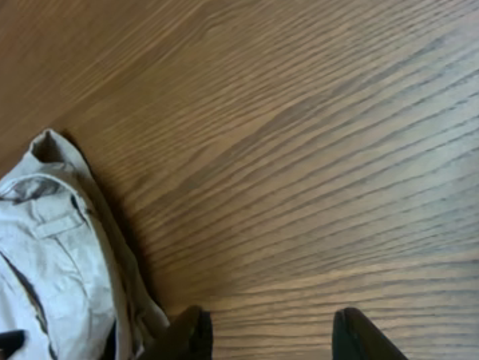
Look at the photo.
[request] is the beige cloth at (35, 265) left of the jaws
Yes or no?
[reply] yes
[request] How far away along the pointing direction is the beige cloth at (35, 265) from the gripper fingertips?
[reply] around 0.27 m
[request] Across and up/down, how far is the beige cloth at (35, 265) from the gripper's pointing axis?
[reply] left by 0.23 m, down by 0.19 m
